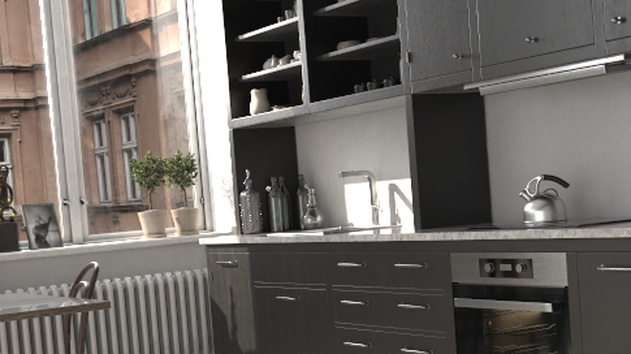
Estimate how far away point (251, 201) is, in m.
6.23
